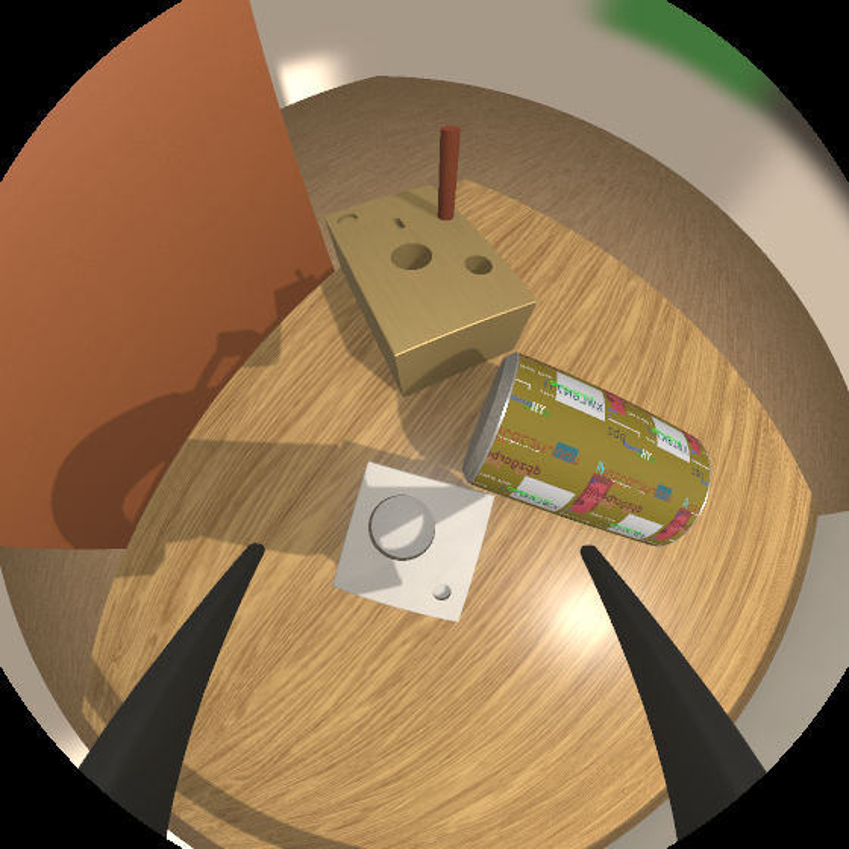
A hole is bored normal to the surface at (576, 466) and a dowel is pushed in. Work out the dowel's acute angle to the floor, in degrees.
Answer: ~61 deg
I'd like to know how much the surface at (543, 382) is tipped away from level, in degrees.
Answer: ~19 deg
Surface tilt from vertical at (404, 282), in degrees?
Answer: ~90 deg
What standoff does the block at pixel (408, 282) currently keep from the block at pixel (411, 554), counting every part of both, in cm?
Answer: ~4 cm
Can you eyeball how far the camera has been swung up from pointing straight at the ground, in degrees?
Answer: ~15 deg
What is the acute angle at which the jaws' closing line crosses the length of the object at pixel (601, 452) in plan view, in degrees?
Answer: ~21 deg
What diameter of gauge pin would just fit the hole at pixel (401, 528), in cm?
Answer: ~3 cm
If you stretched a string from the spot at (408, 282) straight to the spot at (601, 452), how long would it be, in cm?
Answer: ~12 cm
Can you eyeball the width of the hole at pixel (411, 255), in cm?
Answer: ~2 cm
